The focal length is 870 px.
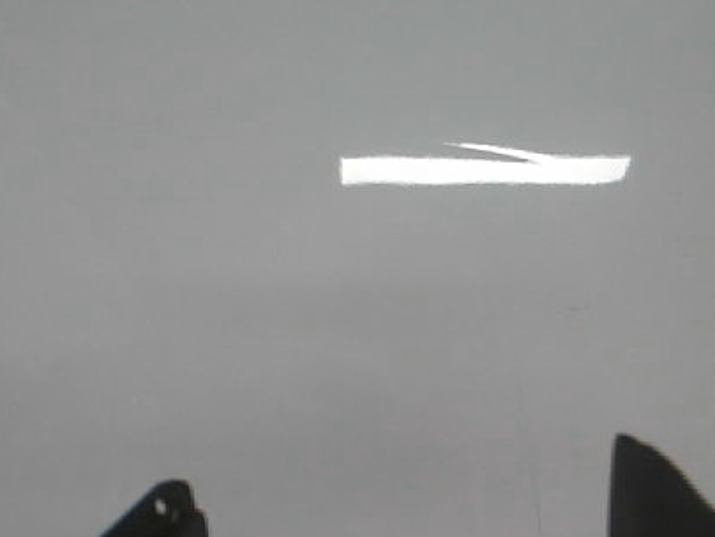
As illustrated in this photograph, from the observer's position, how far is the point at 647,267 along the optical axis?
39.0 cm

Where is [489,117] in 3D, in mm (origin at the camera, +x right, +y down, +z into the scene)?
(60, -69, 397)

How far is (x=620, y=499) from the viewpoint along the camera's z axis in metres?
0.110

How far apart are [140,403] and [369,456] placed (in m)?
0.109

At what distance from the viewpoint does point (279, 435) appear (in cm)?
40.0

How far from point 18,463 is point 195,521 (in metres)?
0.334

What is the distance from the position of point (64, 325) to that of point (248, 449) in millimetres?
102

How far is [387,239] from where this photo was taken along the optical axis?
39.9 centimetres

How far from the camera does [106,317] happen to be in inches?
16.02

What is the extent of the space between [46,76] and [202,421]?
173 millimetres

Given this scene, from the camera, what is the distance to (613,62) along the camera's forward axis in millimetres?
394

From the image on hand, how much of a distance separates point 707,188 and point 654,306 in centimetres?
5.8

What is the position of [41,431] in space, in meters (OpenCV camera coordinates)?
(-0.146, 0.076, 0.408)

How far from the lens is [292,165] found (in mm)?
403

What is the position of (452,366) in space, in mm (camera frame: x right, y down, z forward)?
(44, 45, 395)

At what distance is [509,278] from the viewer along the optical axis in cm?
39.4

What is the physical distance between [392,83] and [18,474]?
0.249 meters

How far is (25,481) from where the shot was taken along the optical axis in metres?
0.408
